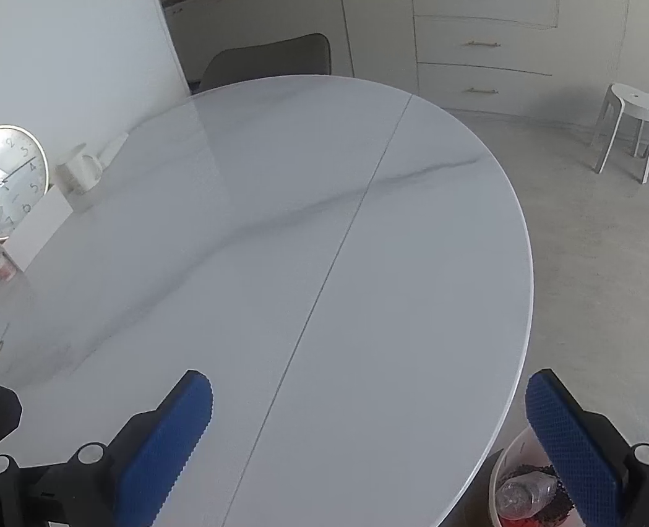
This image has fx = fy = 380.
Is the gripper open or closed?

The gripper is open, with its two blue pads far apart.

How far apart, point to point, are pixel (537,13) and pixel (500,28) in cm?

23.4 cm

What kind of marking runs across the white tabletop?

It has soft grey, marble-like veins.

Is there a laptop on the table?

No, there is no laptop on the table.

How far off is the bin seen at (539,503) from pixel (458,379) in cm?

44.6 cm

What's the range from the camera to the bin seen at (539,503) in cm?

51.2 cm

